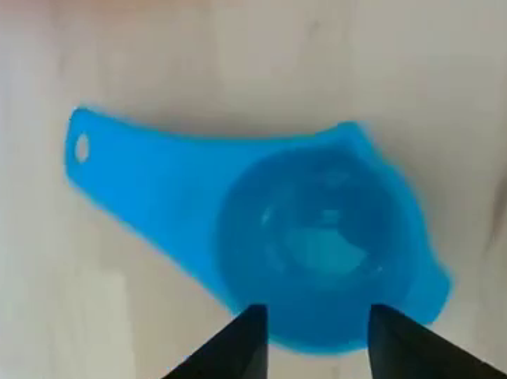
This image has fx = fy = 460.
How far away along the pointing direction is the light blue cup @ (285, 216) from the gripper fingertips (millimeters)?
56
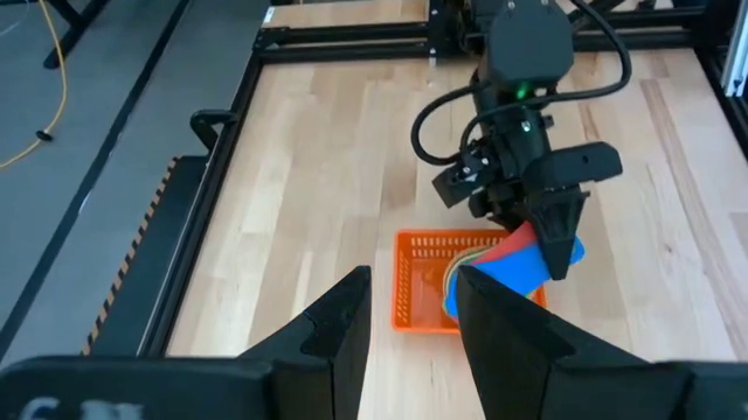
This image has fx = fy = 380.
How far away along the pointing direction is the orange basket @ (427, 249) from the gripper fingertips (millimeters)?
304
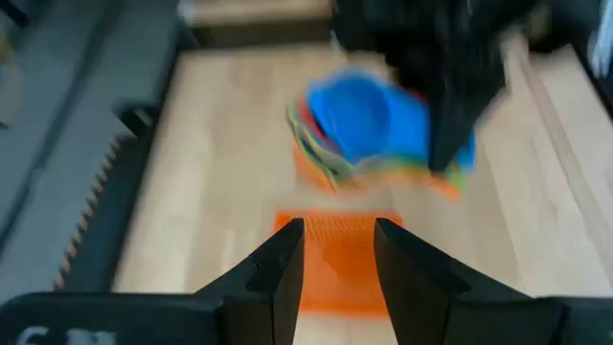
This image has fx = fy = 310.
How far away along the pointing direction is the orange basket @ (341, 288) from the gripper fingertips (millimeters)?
215
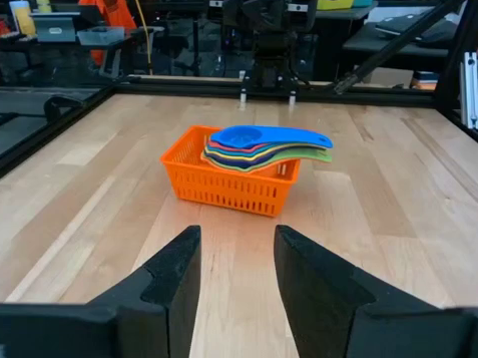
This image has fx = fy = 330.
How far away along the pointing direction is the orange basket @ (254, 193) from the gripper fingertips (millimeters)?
229
